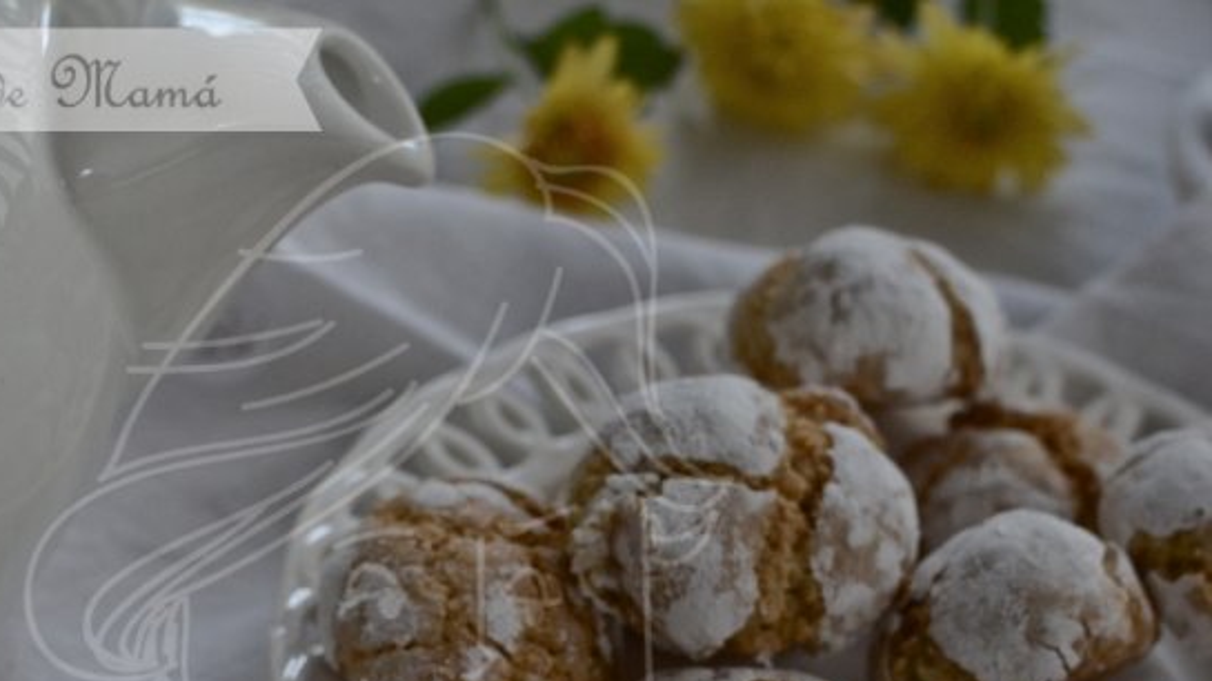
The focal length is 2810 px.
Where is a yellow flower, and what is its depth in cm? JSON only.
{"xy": [579, 136], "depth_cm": 51.3}
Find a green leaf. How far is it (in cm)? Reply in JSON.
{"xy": [461, 99], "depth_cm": 53.7}
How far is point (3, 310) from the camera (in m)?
0.366
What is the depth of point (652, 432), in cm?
40.1
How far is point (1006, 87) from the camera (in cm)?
52.9
